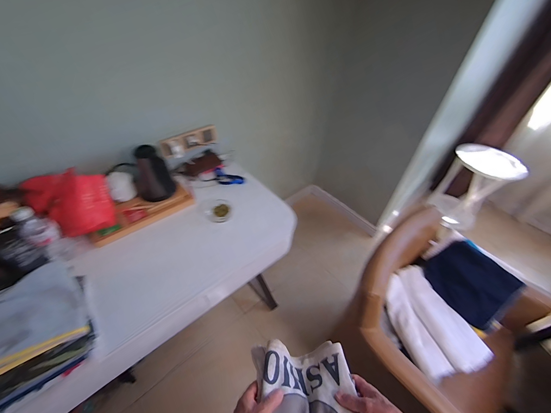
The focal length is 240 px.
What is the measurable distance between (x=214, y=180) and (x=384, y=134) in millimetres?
1237

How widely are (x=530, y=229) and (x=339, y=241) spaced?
4.579 feet

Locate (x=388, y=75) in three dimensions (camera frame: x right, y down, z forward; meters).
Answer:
(0.694, -0.803, 1.504)

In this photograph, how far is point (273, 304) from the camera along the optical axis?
143.7cm

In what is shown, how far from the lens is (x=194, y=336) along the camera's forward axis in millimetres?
1311

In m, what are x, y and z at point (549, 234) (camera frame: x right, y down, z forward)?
(2.000, 0.206, 1.785)

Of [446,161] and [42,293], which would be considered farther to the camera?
[446,161]

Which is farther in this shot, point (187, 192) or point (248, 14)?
point (248, 14)

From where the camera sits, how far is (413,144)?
63.65 inches

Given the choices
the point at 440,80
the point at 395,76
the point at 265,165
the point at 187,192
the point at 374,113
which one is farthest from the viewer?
the point at 265,165

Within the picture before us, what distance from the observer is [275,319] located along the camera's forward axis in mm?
1416

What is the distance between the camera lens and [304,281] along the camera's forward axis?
1.589 m

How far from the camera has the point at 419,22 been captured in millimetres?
1238

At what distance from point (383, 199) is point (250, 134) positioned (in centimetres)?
111.2

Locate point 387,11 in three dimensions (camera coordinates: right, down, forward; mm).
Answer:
(621, -1077, 1353)

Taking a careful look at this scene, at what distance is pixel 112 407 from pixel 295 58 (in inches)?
86.00

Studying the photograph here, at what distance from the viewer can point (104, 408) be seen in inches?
43.48

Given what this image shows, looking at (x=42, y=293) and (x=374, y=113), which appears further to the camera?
(x=374, y=113)

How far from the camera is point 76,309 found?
567 mm

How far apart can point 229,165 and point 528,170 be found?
184.1cm

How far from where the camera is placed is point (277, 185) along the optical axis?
84.62 inches

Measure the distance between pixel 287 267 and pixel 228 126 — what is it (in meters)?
1.058

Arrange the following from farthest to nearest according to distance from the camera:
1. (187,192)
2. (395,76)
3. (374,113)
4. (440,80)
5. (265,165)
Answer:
(265,165), (374,113), (395,76), (440,80), (187,192)
